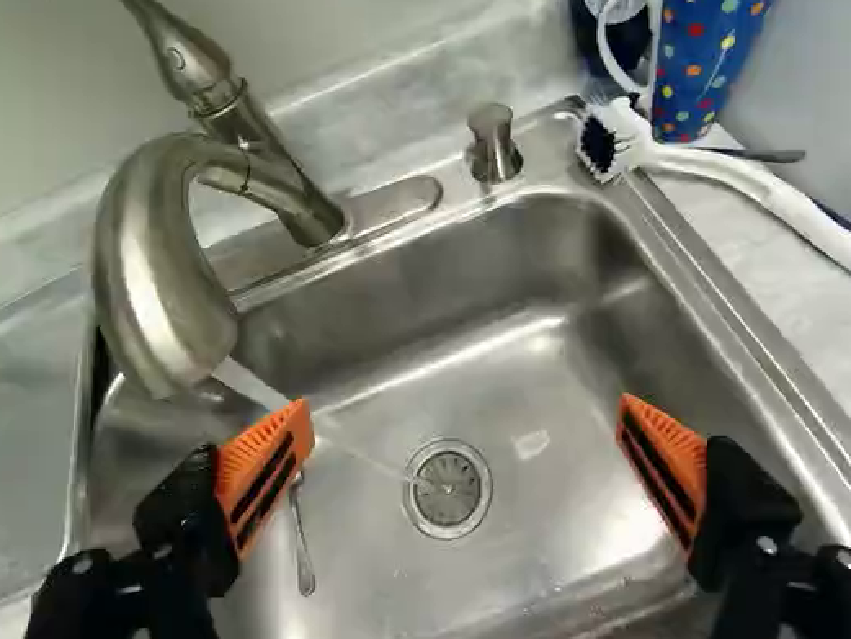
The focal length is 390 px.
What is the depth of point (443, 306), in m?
0.48
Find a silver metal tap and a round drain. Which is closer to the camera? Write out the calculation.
Silver metal tap: at (193, 64), depth ≈ 24.8 cm
Round drain: at (448, 500), depth ≈ 48.2 cm
Comparison: 24.8 < 48.2
Answer: silver metal tap
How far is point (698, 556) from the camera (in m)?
0.12
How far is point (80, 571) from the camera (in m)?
0.10
